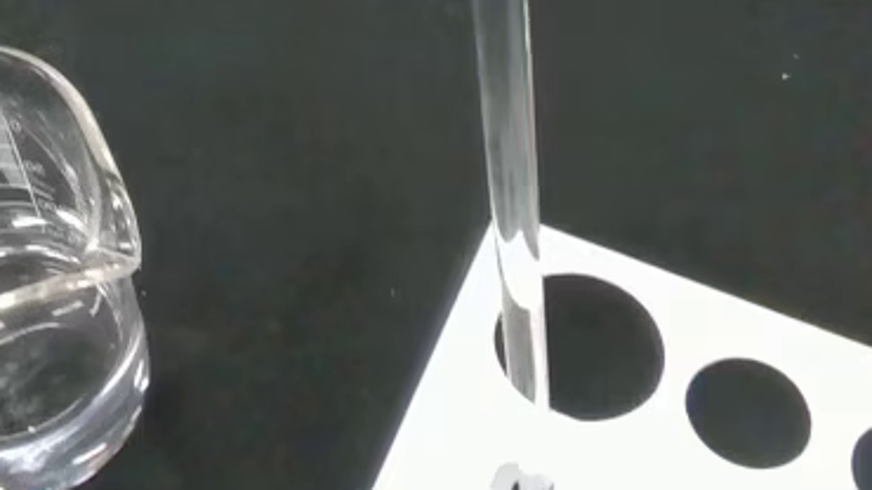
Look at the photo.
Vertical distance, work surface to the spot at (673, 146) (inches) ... 0.0
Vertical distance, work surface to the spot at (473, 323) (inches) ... 3.5
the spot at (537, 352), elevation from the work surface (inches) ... 3.5
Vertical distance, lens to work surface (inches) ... 13.2
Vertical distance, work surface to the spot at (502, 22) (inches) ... 6.8
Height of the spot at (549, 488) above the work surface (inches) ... 3.4
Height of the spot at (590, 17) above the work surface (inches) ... 0.0
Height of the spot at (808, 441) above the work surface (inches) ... 3.5
